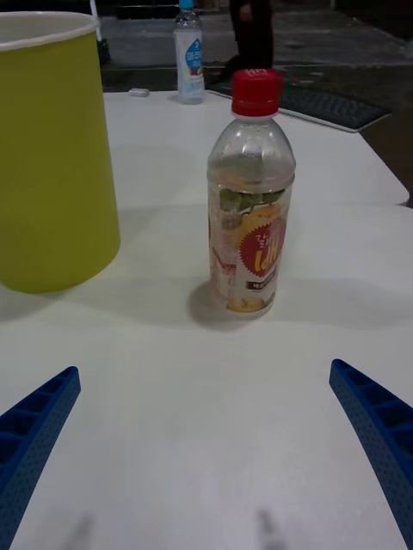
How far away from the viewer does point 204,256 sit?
406 mm

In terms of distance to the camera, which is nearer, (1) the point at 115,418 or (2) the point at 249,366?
(1) the point at 115,418

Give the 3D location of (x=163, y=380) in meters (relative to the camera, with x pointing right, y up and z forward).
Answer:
(-0.033, -0.088, 0.288)

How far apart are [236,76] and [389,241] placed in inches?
12.03

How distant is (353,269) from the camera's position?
0.383m

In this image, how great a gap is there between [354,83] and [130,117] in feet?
11.466

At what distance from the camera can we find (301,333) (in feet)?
1.050

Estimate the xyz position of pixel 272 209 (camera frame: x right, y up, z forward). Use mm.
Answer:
(52, 51, 252)

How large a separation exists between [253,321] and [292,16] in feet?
24.929

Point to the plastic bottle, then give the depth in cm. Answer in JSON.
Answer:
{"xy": [251, 198], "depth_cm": 24.4}

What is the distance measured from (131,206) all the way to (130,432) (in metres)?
0.328

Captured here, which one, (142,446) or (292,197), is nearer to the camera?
(142,446)

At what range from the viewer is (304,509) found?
0.702ft

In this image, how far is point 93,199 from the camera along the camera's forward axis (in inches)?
13.20

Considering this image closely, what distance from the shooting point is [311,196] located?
500mm

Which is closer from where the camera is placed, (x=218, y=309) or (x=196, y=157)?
(x=218, y=309)

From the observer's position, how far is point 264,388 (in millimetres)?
280

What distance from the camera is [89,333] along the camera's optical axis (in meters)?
0.328
